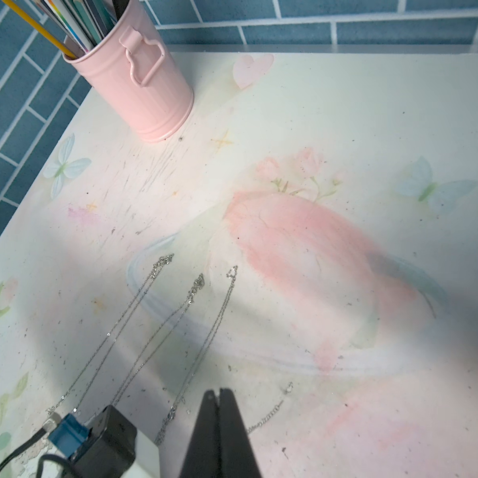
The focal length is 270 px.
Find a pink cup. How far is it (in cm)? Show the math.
Location: (130, 68)
Edges: (108, 103), (168, 52)
Size in the image = √((168 − 108)² + (103 − 52)²) = 79 px
Physical size ≈ 8.3 cm
Distance from the camera = focal length × physical size ÷ size in the image = 270 × 8.3 ÷ 79 = 28.4 cm
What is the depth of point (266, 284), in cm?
22.8
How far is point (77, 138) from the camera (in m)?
0.446
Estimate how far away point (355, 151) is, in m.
0.233
